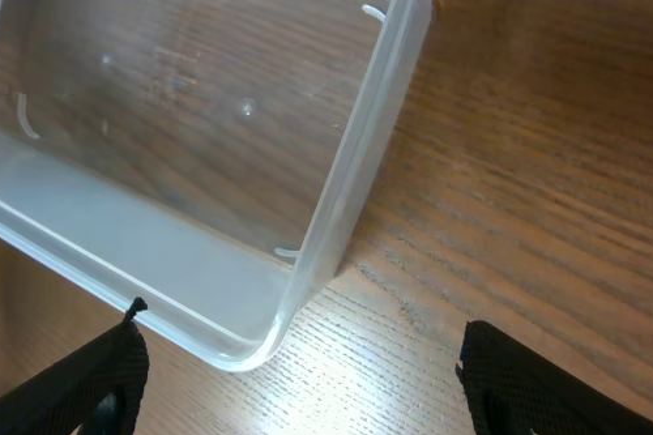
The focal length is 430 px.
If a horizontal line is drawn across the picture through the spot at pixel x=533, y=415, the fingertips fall above it.
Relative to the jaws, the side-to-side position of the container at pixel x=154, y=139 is 9.8 centimeters left.
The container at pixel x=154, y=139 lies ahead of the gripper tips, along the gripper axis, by 20.2 centimeters.
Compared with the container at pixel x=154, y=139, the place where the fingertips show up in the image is lower.
